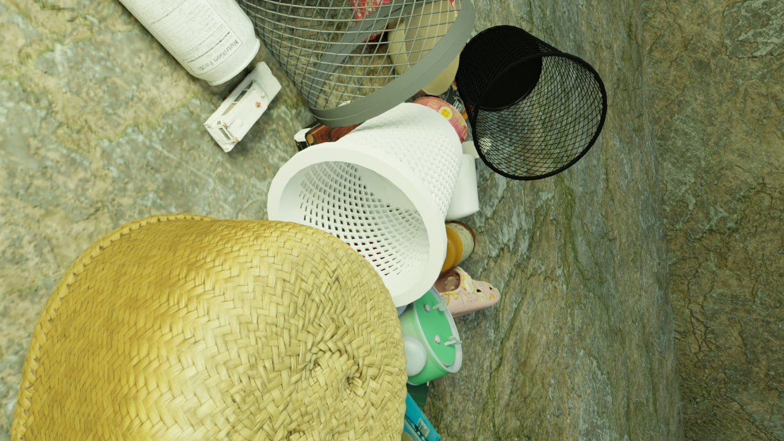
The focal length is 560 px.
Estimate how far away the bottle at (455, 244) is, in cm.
89.5
